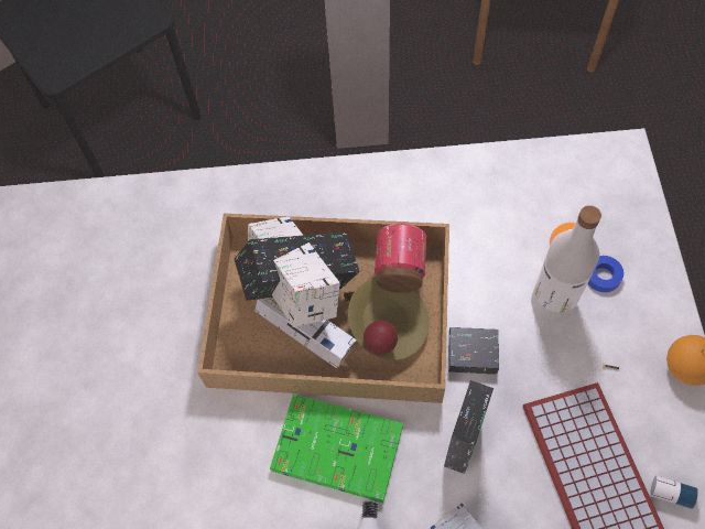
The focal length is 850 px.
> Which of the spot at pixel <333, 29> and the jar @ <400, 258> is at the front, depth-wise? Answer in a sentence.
Checking the spot at pixel <333, 29> against the jar @ <400, 258>, the one with less depth is the jar @ <400, 258>.
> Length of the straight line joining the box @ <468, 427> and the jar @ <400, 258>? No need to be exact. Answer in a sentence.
Between the box @ <468, 427> and the jar @ <400, 258>, the distance is 1 ft.
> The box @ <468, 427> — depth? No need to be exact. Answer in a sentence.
The box @ <468, 427> lies at roughly 4 ft from the camera.
